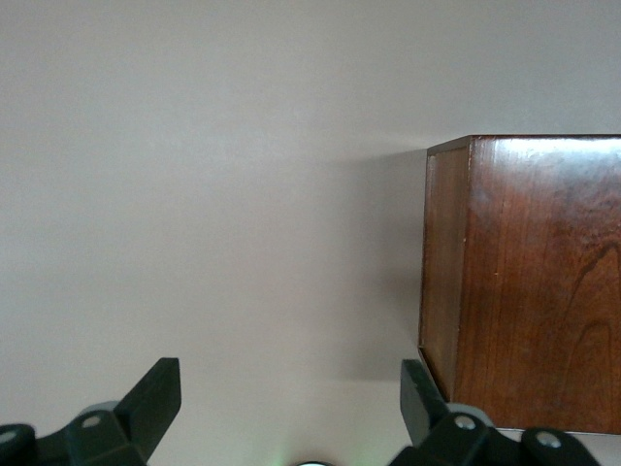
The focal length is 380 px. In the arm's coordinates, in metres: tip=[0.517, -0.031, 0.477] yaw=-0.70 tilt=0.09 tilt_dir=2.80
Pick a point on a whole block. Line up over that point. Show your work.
Whole block: pixel (520, 337)
Going straight down, the gripper lands at: (331, 239)
Gap right in the picture ~ 0.225 m
Gap up in the picture ~ -0.089 m
Picture right, in the arm's axes = (cos(yaw), sin(yaw)) = (cos(-0.70), sin(-0.70)) = (0.765, -0.644)
Picture up, in the arm's axes = (-sin(yaw), cos(yaw)) = (0.644, 0.765)
Move = gap right * picture right + gap up * picture up = 0.225 * (0.765, -0.644) + (-0.089) * (0.644, 0.765) = (0.115, -0.213) m
Target = tip + move = (0.517, -0.031) + (0.115, -0.213) = (0.632, -0.244) m
Length of the move = sqrt(0.115**2 + (-0.213)**2) = 0.242 m
Lined up before moving (within 0.02 m)? 0.242 >= 0.02, so no
